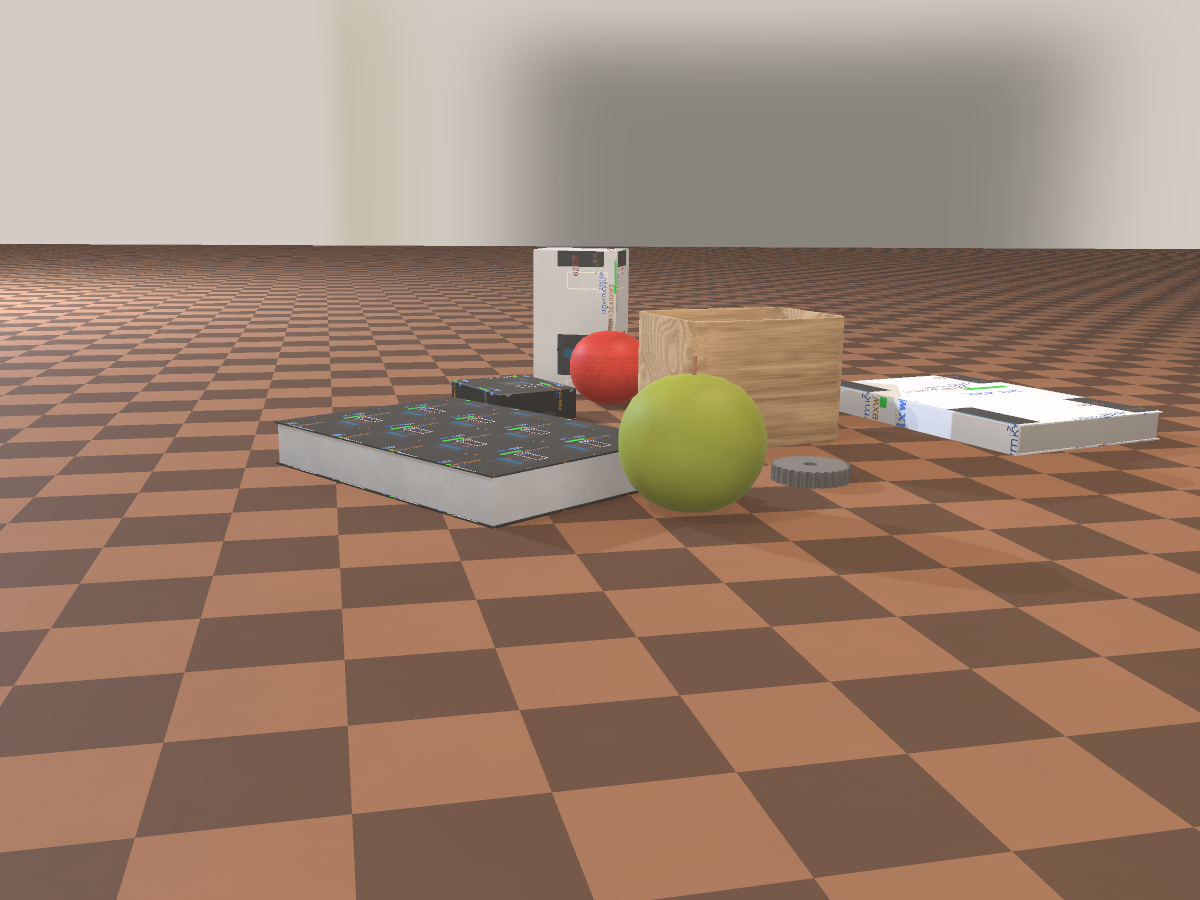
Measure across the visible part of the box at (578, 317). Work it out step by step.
Real size ≈ 8.4 cm
Edge pixels: (533, 317), (627, 317)
Size in the image = 627 − 533 = 94 px
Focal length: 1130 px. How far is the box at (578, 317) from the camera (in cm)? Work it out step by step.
Distance from the camera = focal length × real size / size in the image = 1130 × 8.4 / 94 = 101.0 cm
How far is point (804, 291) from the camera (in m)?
2.393
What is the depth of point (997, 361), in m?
1.272
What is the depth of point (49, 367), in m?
1.137
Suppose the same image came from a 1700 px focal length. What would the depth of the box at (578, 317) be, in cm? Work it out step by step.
Distance from the camera = focal length × real size / size in the image = 1700 × 8.4 / 94 = 151.9 cm
